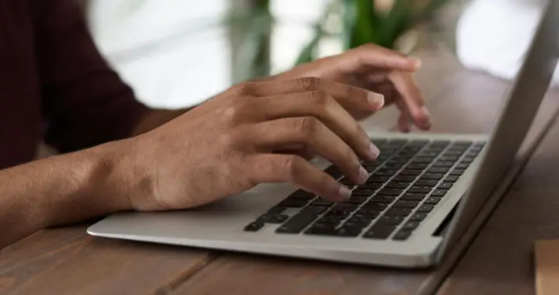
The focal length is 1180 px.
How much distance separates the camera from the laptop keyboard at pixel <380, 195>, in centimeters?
Somewhere near 91.0 cm.

